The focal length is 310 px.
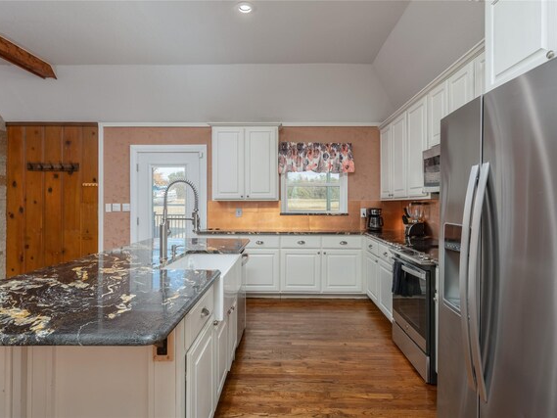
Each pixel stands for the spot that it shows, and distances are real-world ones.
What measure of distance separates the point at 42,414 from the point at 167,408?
0.42 meters

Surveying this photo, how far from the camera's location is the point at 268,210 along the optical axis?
457 cm

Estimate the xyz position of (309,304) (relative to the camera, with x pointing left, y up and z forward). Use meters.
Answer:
(-0.40, -1.21, 3.86)

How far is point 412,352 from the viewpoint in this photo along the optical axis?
2.36 m

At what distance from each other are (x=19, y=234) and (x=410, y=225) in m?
5.27

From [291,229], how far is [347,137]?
158 centimetres

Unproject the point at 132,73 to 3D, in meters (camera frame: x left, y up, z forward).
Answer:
(1.90, 1.76, 3.97)

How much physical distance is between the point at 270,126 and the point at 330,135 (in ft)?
3.04

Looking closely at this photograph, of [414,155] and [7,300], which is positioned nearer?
[7,300]

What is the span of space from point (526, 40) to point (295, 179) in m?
3.51

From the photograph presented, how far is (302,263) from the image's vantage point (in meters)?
4.02

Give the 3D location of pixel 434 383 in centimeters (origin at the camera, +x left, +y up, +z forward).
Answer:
(-108, -121, 212)

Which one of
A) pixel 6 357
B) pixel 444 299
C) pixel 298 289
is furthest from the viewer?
pixel 298 289

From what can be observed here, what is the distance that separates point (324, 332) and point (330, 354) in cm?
46

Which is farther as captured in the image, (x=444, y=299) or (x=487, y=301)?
(x=444, y=299)

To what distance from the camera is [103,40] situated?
3320 millimetres

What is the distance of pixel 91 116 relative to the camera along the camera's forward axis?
4358 millimetres

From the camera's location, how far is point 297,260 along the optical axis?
4.02 m

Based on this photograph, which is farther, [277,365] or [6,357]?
[277,365]

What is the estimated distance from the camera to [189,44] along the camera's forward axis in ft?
11.1

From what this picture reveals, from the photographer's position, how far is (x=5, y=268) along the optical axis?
4363 mm

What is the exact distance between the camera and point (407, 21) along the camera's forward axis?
2.86 meters

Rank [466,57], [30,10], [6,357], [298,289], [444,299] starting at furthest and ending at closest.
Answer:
[298,289]
[30,10]
[466,57]
[444,299]
[6,357]
